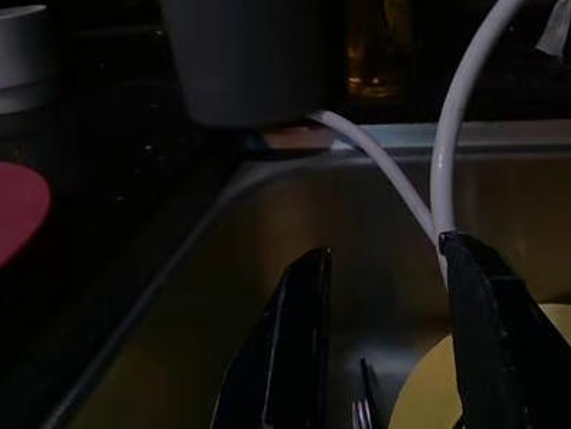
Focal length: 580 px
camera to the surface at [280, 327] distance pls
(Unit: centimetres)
8.3 centimetres
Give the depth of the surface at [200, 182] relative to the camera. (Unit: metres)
0.364 metres
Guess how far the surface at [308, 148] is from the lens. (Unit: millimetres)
402 millimetres
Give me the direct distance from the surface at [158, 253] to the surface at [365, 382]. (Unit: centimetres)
20.5 centimetres
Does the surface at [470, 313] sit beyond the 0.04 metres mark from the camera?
yes
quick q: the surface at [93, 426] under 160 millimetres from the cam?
no
